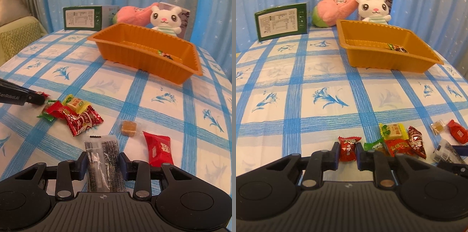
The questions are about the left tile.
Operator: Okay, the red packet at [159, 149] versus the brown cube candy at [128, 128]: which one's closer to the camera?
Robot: The red packet
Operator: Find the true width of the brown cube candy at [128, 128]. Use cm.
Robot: 2.3 cm
